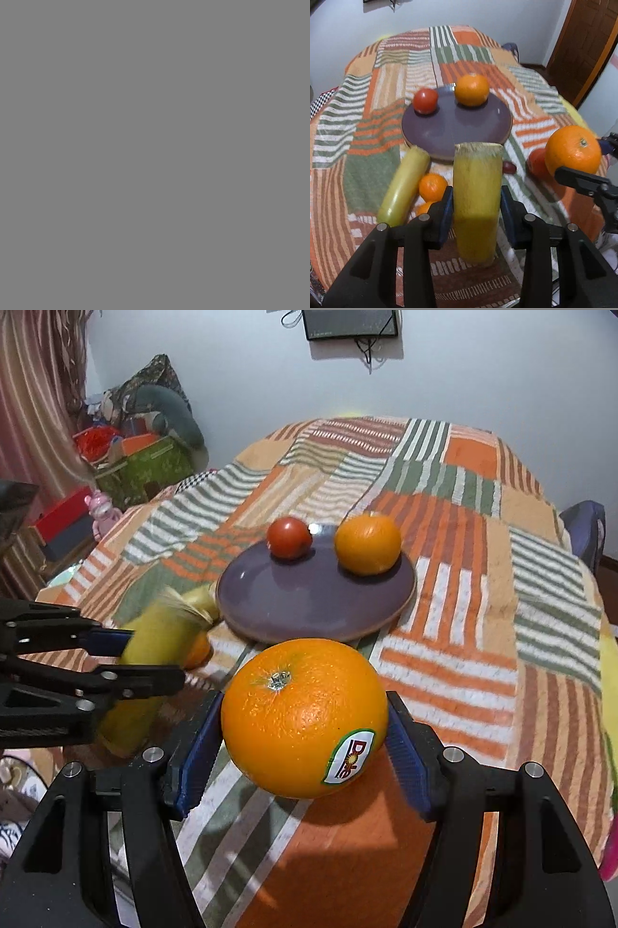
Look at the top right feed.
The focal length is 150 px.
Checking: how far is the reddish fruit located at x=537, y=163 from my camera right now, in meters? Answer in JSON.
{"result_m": 0.175}
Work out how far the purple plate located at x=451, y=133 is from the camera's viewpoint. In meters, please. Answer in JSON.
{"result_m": 0.236}
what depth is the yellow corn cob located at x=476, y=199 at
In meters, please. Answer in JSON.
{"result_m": 0.096}
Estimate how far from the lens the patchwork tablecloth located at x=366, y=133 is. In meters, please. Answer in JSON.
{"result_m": 0.232}
